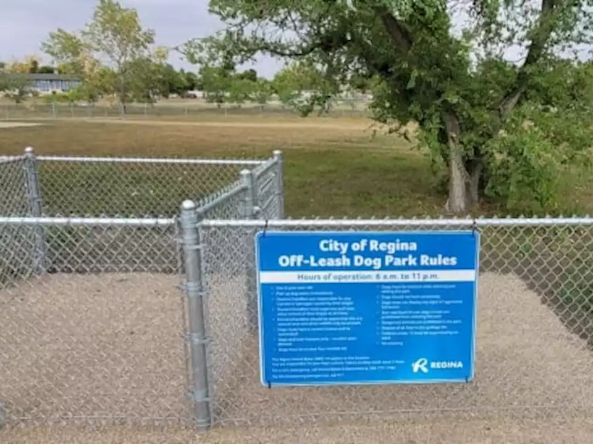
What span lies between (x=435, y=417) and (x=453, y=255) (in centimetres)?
98

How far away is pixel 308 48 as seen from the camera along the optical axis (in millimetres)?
9817

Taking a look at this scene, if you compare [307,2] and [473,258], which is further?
[307,2]

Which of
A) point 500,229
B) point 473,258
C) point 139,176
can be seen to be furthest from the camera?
point 139,176

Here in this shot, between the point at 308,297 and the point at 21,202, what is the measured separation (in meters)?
4.17

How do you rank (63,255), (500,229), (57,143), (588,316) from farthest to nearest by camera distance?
1. (57,143)
2. (500,229)
3. (63,255)
4. (588,316)

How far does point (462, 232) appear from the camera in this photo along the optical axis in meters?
2.82

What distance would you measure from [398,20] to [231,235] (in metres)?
5.68

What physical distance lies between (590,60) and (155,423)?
788cm

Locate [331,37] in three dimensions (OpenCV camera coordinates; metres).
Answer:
(0.56, -2.99, 9.45)

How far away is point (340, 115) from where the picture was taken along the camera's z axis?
129 ft

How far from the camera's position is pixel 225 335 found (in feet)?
12.3

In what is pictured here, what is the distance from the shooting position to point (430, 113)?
8817 mm

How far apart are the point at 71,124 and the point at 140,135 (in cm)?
1205

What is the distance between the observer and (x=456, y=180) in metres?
9.36

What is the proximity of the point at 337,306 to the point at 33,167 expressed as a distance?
4.11 m

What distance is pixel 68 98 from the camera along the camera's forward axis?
198ft

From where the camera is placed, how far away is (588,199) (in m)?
10.8

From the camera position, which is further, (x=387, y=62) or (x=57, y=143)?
(x=57, y=143)

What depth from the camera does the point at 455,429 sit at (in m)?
3.10

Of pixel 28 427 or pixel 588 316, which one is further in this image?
pixel 588 316

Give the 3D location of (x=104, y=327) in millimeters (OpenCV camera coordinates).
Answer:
(-1496, 821, 4526)

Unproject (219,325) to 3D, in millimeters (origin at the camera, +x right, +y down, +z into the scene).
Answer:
(-486, 654, 3680)
